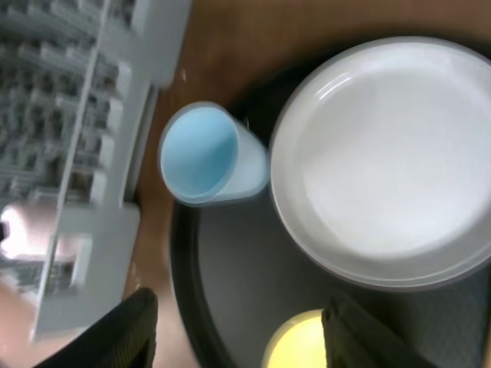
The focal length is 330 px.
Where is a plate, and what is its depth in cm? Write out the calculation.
Position in the image: (403, 147)
Edge pixels: (403, 38), (403, 287)
Span in the image = 287 - 38 = 249 px
Actual span ≈ 18.8 cm
Depth = focal length * actual span / span in the image = 330 * 18.8 / 249 = 24.9 cm
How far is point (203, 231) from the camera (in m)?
0.36
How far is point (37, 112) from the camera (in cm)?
51.8
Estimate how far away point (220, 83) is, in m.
0.37
